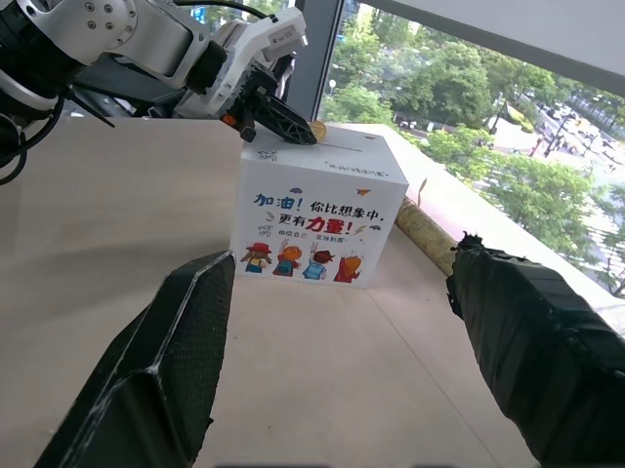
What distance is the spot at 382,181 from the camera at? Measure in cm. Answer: The depth is 38.7 cm.
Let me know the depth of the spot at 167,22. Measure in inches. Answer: About 12.2 in from the camera.
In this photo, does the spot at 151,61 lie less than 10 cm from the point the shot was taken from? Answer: No.
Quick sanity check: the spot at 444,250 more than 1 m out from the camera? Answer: No.
